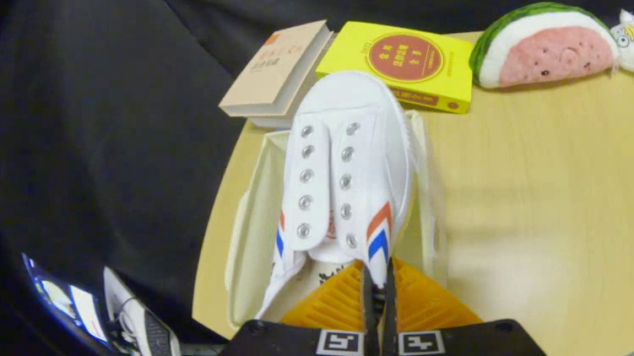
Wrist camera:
> Camera distance of the watermelon-slice plush @ column 548, row 45?
A. 11.9 centimetres
B. 24.8 centimetres
B.
> Identify the one closer to the camera: the light wooden table @ column 582, row 186 or the tan book @ column 273, row 71.
A. the tan book
B. the light wooden table
B.
> In three-dimensional space, how far apart are the yellow book @ column 405, row 62 and the white canvas shoe @ column 344, row 161?
A. 73.1 centimetres
B. 34.3 centimetres
C. 16.1 centimetres
D. 7.6 centimetres
B.
> Order the open storage box @ column 250, row 228 and the white canvas shoe @ column 344, row 161 by distance to the camera: which is closest?
A. the white canvas shoe
B. the open storage box
A.
> Quick one: depth of the yellow book @ column 405, row 62?
A. 12.1 centimetres
B. 6.6 centimetres
C. 21.9 centimetres
D. 39.9 centimetres
D.
> Depth estimate for the spot at pixel column 523, row 233, please.
A. 52.2 centimetres
B. 26.7 centimetres
B.
> Pick the nearer of the spot at pixel column 461, row 67 and the spot at pixel column 179, row 187.
A. the spot at pixel column 461, row 67
B. the spot at pixel column 179, row 187
A.
> Depth to the spot at pixel column 325, row 340, please.
A. 5.1 centimetres
B. 7.4 centimetres
B.
